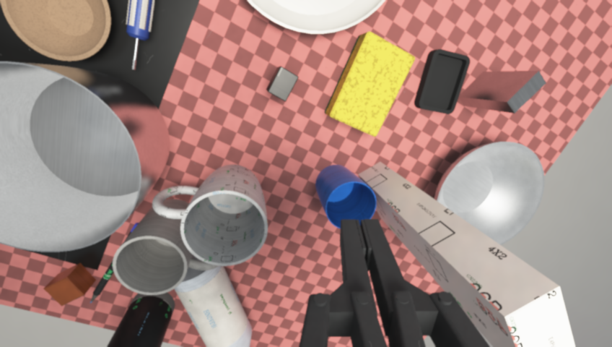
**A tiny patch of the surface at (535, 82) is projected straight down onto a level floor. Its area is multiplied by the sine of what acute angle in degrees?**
89

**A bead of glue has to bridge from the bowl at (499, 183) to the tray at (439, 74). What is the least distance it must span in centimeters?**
5.3

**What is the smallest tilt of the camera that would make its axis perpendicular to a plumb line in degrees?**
69

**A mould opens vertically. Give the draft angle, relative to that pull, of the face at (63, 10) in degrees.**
90

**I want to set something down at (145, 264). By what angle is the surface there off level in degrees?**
90

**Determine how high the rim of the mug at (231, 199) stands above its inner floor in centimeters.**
10.1

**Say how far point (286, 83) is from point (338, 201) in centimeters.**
18.1

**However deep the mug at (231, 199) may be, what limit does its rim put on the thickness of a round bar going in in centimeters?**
7.5

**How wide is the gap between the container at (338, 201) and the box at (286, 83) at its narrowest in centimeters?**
10.4

